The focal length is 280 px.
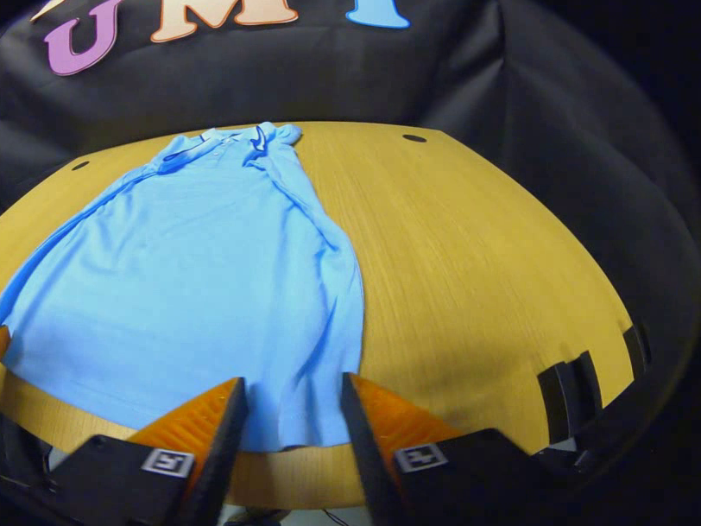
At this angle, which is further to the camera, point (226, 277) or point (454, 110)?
point (454, 110)

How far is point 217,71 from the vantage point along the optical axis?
0.447 metres

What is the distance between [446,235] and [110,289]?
1.087 feet

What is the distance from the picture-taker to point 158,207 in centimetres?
26.6

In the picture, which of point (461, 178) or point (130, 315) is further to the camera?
point (461, 178)

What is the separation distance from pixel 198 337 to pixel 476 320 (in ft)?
0.680

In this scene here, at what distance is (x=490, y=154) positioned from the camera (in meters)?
0.814

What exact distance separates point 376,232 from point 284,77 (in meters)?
0.559

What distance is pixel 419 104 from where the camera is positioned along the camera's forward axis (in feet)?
2.117

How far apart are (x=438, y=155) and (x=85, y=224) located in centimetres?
59.8

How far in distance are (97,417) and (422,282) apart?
10.81 inches

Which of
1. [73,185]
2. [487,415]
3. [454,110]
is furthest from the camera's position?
[454,110]

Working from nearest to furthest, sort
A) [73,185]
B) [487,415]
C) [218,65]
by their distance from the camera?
[487,415] → [73,185] → [218,65]

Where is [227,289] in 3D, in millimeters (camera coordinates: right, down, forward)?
(-93, 23, 194)

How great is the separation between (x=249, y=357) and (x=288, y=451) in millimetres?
73

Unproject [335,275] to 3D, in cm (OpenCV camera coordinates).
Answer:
(-1.2, 1.1, 21.6)

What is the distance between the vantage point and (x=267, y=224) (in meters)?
0.257

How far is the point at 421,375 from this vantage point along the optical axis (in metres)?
0.162

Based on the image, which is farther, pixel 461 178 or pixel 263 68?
pixel 263 68

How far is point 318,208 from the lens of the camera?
0.910 ft

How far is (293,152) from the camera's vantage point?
0.397 m

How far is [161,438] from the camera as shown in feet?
0.206

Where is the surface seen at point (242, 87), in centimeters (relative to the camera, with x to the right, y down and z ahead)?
(-23.2, -49.0, 50.4)
